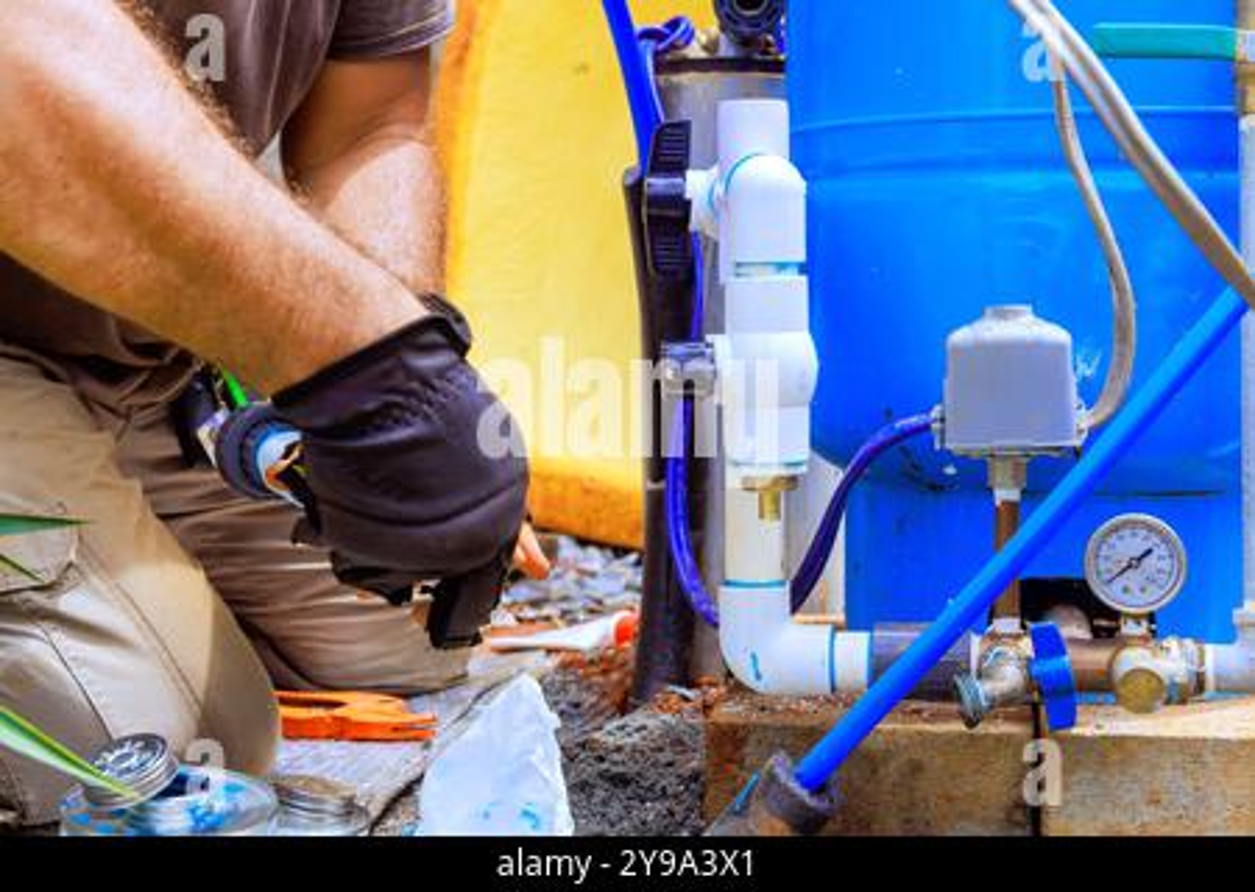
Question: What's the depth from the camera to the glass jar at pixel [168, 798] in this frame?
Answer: The depth is 1.541 metres.

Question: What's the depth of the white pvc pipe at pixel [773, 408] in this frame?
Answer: The depth is 1.605 metres.

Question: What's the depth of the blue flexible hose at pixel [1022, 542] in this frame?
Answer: The depth is 1.515 metres.

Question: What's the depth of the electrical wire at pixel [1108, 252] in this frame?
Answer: The depth is 1.552 metres.

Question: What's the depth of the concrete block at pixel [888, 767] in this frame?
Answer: The depth is 1.672 metres.

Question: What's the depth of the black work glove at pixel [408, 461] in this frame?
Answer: The depth is 1.458 metres.

